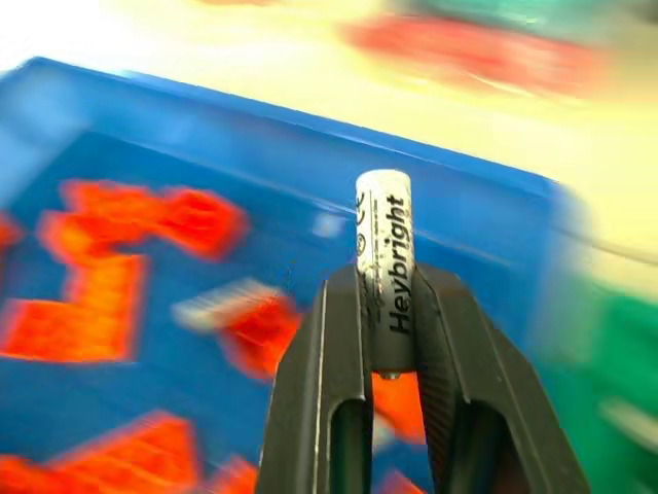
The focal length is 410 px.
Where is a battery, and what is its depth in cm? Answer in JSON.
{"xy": [385, 221], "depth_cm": 9.1}
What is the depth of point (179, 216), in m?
0.23
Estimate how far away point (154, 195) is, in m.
0.24
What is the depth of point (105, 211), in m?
0.24
